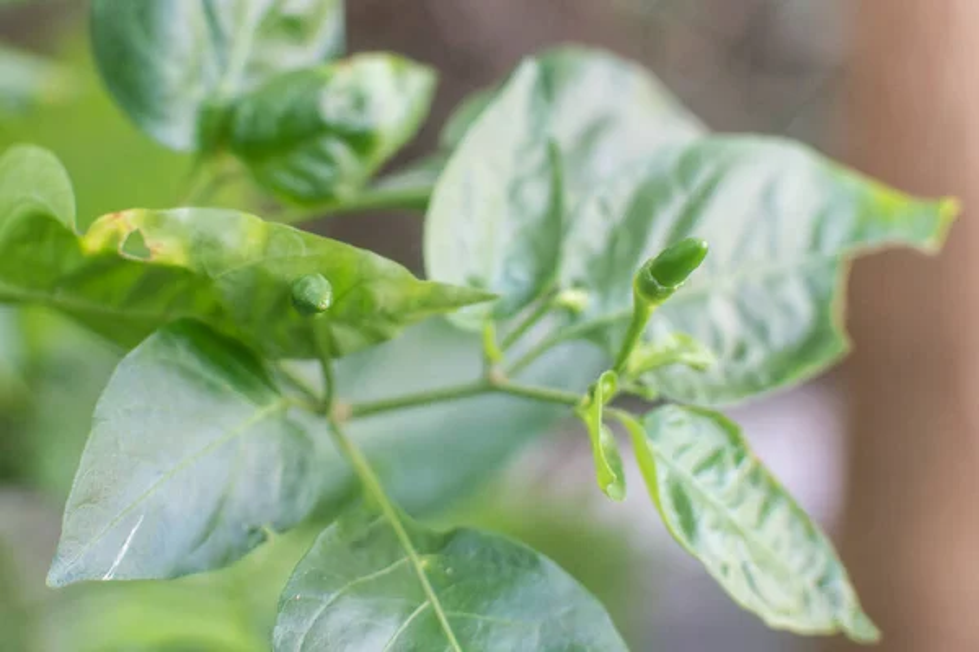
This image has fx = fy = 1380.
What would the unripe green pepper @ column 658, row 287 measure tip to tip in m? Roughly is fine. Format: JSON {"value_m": 0.02}
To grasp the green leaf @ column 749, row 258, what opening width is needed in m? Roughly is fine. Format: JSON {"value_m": 0.05}
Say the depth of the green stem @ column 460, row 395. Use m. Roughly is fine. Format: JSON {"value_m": 0.24}
